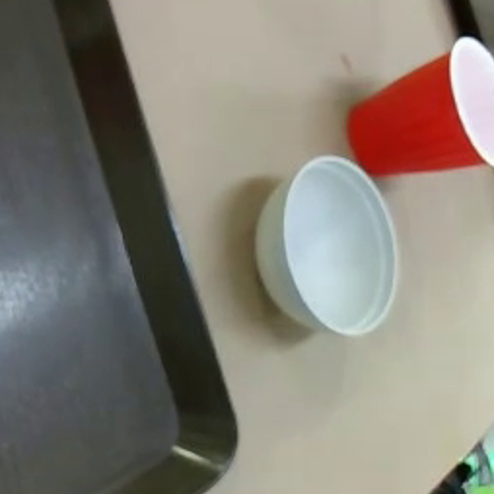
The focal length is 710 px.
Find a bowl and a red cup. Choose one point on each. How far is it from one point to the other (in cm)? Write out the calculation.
Bowl: at (325, 244), depth: about 47.4 cm
Red cup: at (446, 117), depth: about 45.1 cm
Gap in the image plane: about 11.6 cm
Depth gap = 47.4 - 45.1 = 2.3 cm
Total distance = sqrt(gap in the image plane^2 + depth gap^2) = sqrt(11.6^2 + 2.3^2) = 11.8 cm
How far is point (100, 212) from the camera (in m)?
0.380
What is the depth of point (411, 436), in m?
0.536
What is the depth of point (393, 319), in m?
0.540
